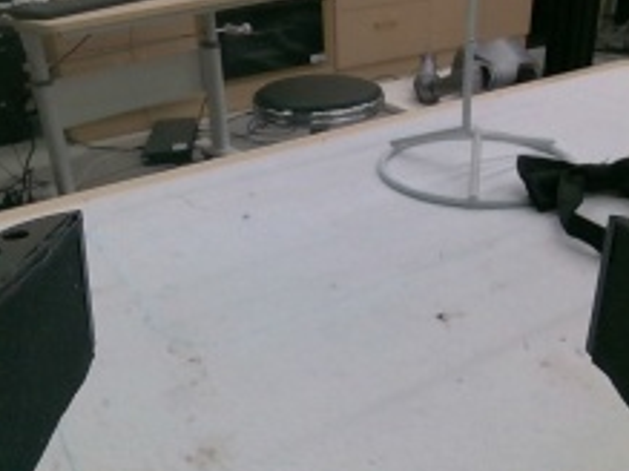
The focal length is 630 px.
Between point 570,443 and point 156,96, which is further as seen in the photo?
point 156,96

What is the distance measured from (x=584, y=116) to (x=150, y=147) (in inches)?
78.19

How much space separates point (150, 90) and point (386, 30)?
149.8 cm

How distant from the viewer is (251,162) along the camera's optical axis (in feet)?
1.581

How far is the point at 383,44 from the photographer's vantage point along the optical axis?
307.4 cm

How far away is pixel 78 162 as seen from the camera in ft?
7.853

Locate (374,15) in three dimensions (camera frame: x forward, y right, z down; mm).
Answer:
(2981, 286, -1057)

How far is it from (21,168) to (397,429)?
2417 mm

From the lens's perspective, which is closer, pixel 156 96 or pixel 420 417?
pixel 420 417

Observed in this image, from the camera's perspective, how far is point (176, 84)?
202.6 cm

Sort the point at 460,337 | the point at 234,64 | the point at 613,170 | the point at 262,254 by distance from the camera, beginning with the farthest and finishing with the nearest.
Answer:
the point at 234,64
the point at 613,170
the point at 262,254
the point at 460,337

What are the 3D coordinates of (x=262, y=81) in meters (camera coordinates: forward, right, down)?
(2.886, -0.245, -0.719)

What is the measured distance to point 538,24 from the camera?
3461 millimetres

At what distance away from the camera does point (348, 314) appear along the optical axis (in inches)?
11.80

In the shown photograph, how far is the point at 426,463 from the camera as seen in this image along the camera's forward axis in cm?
21.9

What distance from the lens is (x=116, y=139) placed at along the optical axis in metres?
2.626

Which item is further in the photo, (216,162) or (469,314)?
(216,162)

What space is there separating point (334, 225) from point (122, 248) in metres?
0.129

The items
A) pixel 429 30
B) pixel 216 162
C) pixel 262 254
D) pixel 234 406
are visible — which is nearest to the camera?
pixel 234 406

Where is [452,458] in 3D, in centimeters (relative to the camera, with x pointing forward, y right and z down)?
(22.1, 4.7, 7.7)

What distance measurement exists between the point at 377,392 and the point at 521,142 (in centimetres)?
30.3

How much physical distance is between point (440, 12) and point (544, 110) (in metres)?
2.816

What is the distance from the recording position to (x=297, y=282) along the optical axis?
32.6cm
